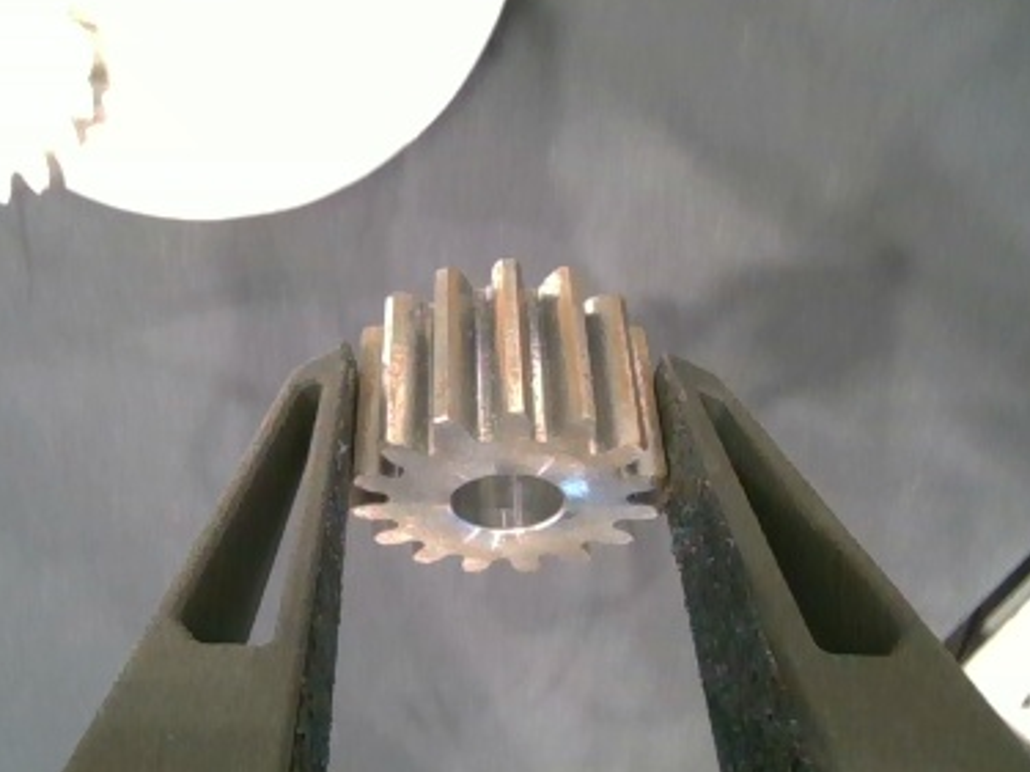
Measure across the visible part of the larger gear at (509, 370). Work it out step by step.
Real size ≈ 4.3 cm
Endpoints: (509, 262), (509, 561)
Size in the image = 561 − 262 = 299 px
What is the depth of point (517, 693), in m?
0.261
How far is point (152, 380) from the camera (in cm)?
21.9
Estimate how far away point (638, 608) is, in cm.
25.3
